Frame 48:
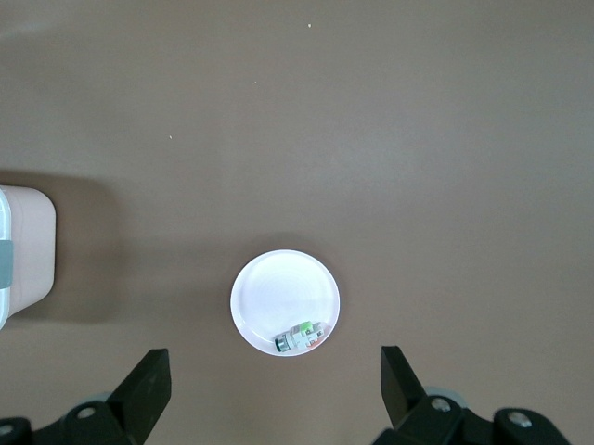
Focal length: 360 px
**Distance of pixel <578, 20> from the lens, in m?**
0.580

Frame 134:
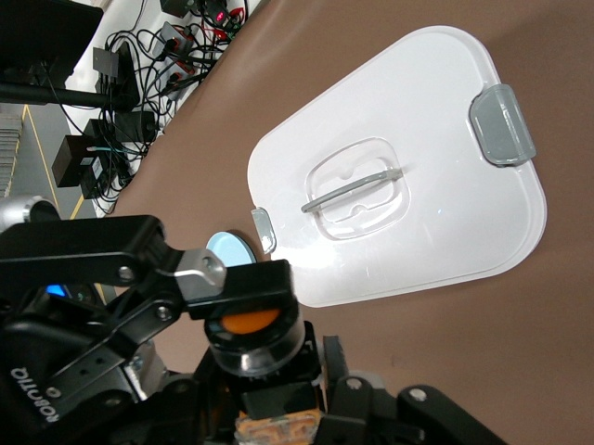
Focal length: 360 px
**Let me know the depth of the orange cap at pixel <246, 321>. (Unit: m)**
0.127

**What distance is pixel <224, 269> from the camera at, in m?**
0.143

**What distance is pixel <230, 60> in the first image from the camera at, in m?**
0.589

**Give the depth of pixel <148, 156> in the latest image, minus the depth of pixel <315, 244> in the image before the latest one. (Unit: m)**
0.387

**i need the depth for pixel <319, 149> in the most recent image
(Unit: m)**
0.420

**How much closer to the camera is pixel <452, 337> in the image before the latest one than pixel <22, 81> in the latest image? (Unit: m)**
0.294

